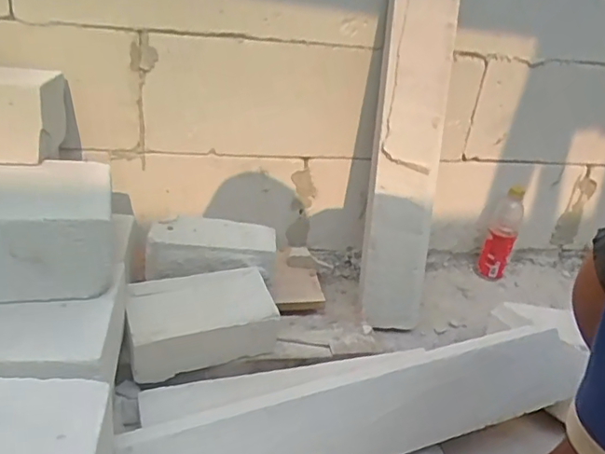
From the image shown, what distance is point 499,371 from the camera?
719mm

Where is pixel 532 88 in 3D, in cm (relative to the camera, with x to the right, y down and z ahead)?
(45.1, -27.3, 110.7)

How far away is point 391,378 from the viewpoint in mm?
677

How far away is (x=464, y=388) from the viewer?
27.59 inches

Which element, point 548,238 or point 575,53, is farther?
point 548,238

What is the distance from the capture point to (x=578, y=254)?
4.284 feet

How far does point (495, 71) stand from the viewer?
1.067 meters

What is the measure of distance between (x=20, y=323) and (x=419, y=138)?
0.639 meters

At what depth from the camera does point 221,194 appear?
1012 mm

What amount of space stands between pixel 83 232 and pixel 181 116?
0.433 m

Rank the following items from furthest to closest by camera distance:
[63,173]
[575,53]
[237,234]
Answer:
[575,53], [237,234], [63,173]

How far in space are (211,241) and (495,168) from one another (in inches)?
25.35

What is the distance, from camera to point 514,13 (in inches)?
40.25

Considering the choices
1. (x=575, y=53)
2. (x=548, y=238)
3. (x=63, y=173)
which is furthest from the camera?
(x=548, y=238)

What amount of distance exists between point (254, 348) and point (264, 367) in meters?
0.031

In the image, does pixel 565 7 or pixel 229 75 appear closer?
pixel 229 75

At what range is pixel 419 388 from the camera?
2.246ft

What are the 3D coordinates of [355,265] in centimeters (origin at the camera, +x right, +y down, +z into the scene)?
(10.8, 7.9, 114.0)

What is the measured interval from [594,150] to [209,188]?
2.703ft

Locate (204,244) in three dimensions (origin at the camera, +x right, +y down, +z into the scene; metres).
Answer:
(-0.149, 0.027, 0.838)

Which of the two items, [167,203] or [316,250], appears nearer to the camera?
[167,203]

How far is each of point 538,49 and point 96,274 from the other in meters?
0.913

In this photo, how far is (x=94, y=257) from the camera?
23.34 inches
